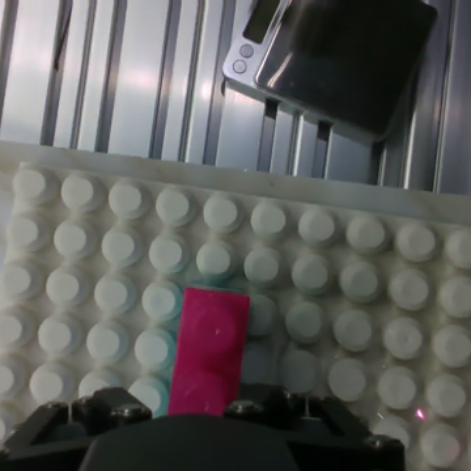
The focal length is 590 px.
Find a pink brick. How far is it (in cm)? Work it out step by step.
Position in the image: (211, 343)
Edge pixels: (176, 349), (242, 358)
Size in pixels = √((242 − 176)² + (358 − 349)²) = 67 px
True size ≈ 3.0 cm
Distance = focal length × true size / size in pixels = 590 × 3.0 / 67 = 26.4 cm
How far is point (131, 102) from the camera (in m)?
0.436
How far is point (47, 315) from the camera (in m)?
0.392
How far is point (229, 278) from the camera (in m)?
0.393
